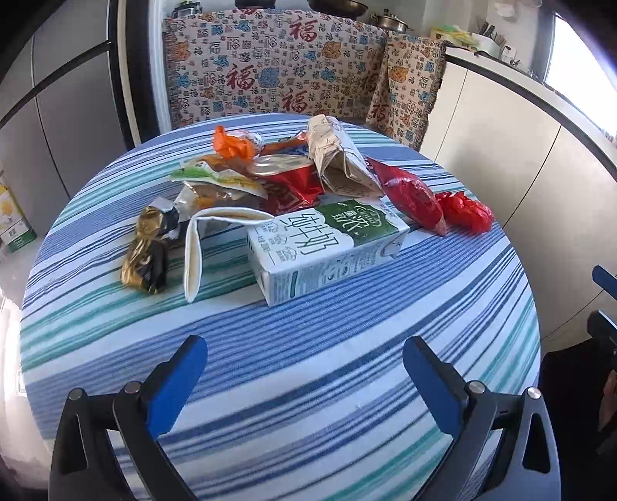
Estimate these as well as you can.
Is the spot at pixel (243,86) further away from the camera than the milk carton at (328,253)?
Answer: Yes
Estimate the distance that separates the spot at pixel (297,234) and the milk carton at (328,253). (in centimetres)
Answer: About 2.4 cm
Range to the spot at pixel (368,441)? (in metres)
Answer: About 0.109 m
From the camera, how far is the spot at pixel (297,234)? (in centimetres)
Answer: About 15.1 cm
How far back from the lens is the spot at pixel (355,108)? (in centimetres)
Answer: About 95.6 cm
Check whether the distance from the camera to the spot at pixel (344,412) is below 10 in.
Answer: Yes
